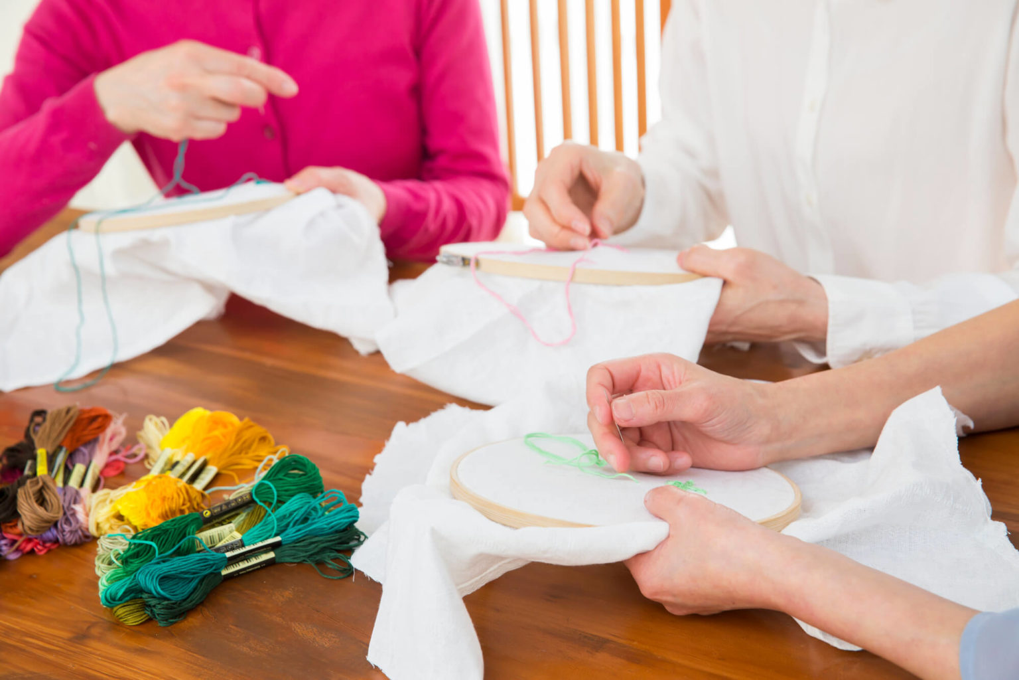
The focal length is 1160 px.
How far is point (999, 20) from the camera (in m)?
0.785
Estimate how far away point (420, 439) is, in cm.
70.8
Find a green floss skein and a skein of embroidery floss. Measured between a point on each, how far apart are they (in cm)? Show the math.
Green floss skein: at (203, 564), depth ≈ 56.6 cm
Skein of embroidery floss: at (214, 566), depth ≈ 57.0 cm
Difference in the image plane ≈ 0.4 cm
Depth difference = 57.0 - 56.6 = 0.4 cm
Distance = √(difference in the image plane² + depth difference²) = √(0.4² + 0.4²) = 0.6 cm
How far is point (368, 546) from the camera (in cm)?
58.1
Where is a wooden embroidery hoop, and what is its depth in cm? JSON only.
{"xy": [553, 522], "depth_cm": 53.8}
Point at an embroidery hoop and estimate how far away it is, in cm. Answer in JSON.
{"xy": [590, 481], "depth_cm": 58.7}
